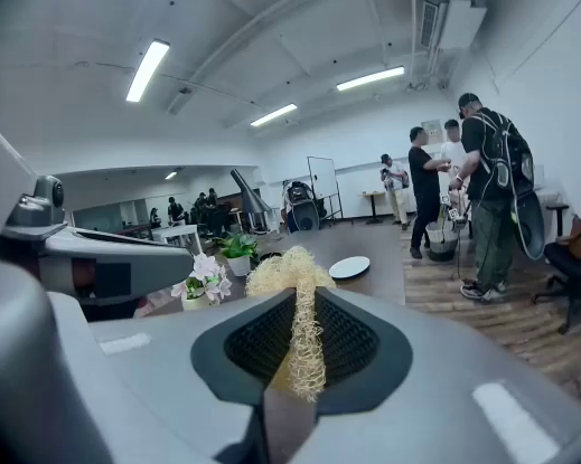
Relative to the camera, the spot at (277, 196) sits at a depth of 4.980 meters.
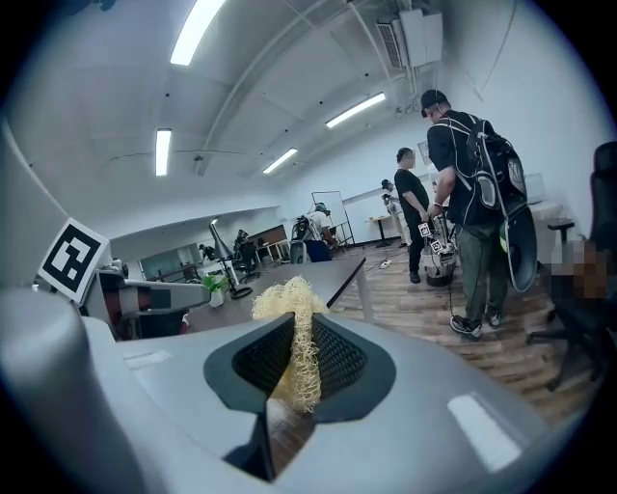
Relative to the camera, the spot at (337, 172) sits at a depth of 3.675 meters.
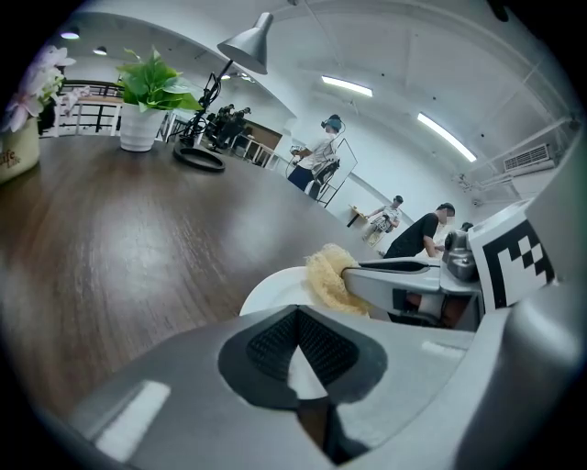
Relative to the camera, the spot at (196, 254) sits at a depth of 0.115 meters.
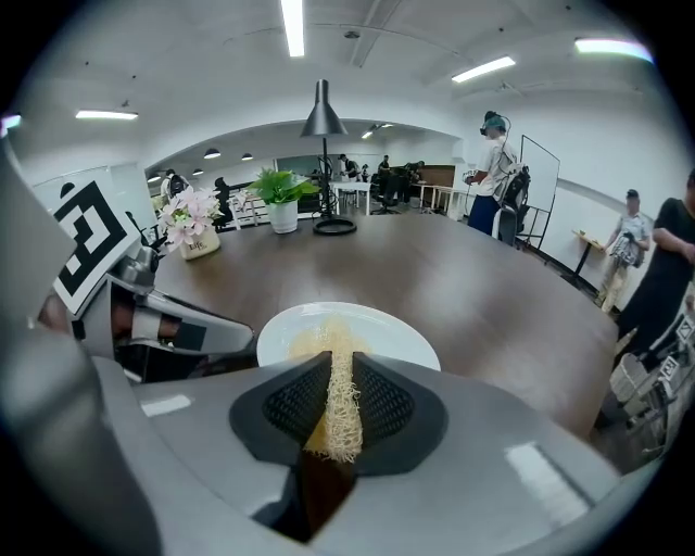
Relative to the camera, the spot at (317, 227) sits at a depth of 0.513 meters.
